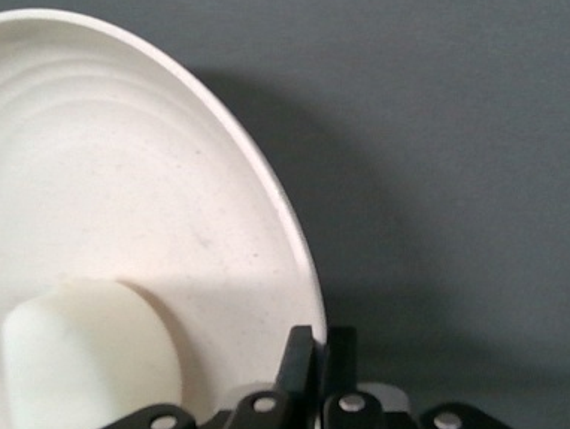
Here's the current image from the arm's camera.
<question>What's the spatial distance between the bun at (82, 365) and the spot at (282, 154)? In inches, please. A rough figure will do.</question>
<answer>4 inches</answer>
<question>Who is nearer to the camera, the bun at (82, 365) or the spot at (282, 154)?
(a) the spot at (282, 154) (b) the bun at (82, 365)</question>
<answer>(b) the bun at (82, 365)</answer>
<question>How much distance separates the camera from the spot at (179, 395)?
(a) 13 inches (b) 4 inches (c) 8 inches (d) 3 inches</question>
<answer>(c) 8 inches</answer>
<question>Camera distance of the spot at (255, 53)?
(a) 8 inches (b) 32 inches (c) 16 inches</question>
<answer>(a) 8 inches</answer>
